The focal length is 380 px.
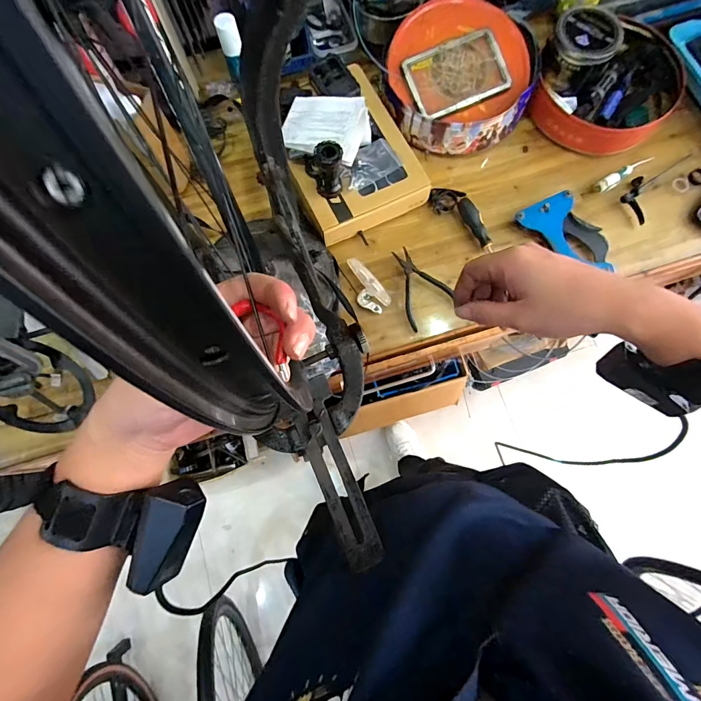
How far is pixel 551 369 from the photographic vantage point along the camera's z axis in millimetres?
1423

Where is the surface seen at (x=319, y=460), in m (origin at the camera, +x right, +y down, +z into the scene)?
(-0.025, 0.089, 0.310)

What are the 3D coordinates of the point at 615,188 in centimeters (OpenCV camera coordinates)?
(52.0, -31.8, 74.8)

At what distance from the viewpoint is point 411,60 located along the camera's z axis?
731 millimetres

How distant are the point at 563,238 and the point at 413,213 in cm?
28.2

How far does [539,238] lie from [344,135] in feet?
1.324

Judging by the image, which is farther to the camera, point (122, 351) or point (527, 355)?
point (527, 355)

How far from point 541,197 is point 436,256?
0.242 metres

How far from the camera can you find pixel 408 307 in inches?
27.49

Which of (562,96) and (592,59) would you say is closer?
(592,59)

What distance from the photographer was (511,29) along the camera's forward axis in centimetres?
73.2

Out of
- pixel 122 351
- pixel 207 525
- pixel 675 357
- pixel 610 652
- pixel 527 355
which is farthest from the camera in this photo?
pixel 207 525

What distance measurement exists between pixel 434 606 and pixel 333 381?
19.52 inches

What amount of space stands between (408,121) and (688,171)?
576 mm

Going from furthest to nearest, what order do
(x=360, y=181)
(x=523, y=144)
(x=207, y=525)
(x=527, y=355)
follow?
(x=207, y=525) > (x=527, y=355) > (x=523, y=144) > (x=360, y=181)

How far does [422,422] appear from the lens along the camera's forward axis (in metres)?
1.360

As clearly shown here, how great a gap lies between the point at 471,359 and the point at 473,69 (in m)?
0.673

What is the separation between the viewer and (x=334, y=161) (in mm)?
630

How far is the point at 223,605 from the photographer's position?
108.9 centimetres

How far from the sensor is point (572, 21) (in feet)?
2.359

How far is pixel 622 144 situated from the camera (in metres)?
0.751

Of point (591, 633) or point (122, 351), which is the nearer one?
point (122, 351)

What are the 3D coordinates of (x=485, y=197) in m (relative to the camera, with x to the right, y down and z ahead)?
(0.265, -0.302, 0.750)
